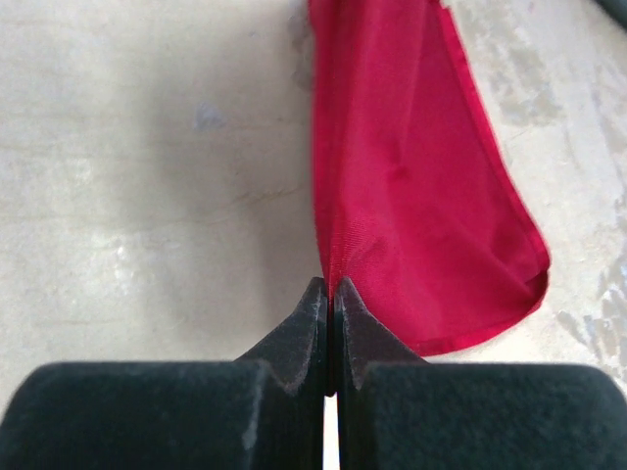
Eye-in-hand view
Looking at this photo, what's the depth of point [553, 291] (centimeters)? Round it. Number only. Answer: 29
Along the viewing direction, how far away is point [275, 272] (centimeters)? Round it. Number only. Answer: 22
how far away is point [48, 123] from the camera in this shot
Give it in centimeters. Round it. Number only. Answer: 20
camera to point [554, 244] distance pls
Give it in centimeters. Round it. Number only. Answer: 31
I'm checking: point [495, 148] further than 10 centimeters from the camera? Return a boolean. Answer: true
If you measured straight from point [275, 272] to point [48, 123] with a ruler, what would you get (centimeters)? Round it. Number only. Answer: 13
